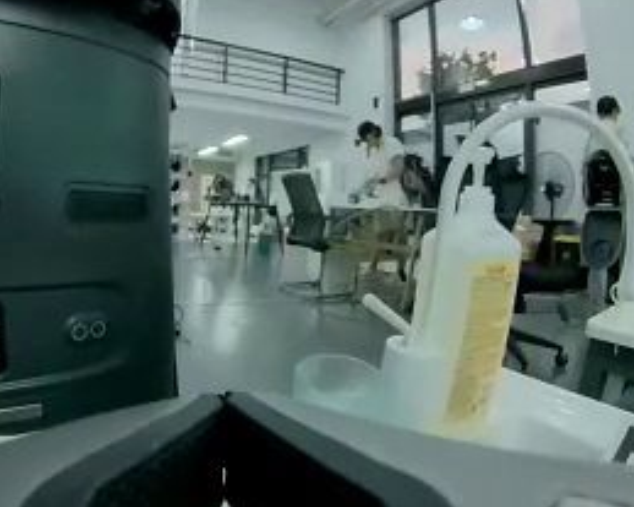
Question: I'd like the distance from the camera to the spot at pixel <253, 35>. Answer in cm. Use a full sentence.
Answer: The spot at pixel <253, 35> is at a depth of 541.4 centimetres.

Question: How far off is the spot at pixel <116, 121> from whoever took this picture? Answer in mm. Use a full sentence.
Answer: Relative to the camera, the spot at pixel <116, 121> sits at a depth of 403 millimetres.

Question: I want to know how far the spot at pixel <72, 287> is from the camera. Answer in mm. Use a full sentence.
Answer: Looking through the camera, the spot at pixel <72, 287> is about 384 millimetres away.

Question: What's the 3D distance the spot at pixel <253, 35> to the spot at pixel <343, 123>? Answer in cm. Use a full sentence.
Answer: The 3D distance between the spot at pixel <253, 35> and the spot at pixel <343, 123> comes to 225.2 centimetres.

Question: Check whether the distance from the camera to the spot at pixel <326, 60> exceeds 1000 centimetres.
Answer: no

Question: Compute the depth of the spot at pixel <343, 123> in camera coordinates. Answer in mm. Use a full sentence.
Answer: The z-distance from the camera to the spot at pixel <343, 123> is 6584 millimetres.

